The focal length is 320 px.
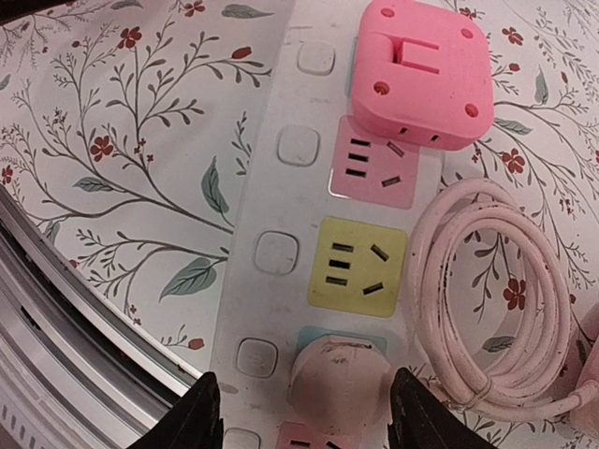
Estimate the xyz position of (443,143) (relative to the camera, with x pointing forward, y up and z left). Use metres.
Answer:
(0.112, 0.031, -0.055)

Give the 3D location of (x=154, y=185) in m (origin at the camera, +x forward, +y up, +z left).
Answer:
(0.153, 0.019, 0.075)

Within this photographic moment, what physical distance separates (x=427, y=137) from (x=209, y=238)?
0.107 metres

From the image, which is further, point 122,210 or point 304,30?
point 122,210

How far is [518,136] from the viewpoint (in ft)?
0.497

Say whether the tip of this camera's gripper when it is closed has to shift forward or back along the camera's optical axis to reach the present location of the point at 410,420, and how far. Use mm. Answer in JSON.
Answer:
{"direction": "back", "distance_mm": 21}

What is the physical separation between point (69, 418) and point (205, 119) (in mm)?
204

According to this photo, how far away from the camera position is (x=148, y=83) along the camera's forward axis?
0.521ft

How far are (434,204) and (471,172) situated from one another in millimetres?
56

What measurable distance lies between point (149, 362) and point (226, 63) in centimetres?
16.7

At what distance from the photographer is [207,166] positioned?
15.3 centimetres

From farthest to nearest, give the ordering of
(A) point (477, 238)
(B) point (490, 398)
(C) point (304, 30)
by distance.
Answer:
(A) point (477, 238) > (C) point (304, 30) > (B) point (490, 398)

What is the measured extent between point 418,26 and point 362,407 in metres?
0.147

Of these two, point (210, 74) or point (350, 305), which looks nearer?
point (350, 305)

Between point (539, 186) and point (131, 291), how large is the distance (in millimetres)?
233

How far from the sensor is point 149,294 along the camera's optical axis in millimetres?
147

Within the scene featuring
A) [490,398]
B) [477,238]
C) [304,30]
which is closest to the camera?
[490,398]

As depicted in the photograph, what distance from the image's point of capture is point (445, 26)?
0.109 m

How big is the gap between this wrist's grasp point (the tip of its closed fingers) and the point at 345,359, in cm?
1.6

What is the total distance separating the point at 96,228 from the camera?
151 millimetres

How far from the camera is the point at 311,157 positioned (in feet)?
0.394

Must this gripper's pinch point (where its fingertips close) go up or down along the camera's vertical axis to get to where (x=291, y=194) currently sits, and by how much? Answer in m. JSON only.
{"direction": "up", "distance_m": 0.064}

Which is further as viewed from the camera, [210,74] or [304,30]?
[210,74]

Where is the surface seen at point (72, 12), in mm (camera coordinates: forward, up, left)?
(168, 167, 181)

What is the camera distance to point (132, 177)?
15.3cm

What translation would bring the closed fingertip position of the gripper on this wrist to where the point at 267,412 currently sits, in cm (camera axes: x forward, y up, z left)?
(1.8, -2.3, 1.5)

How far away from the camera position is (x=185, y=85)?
158mm
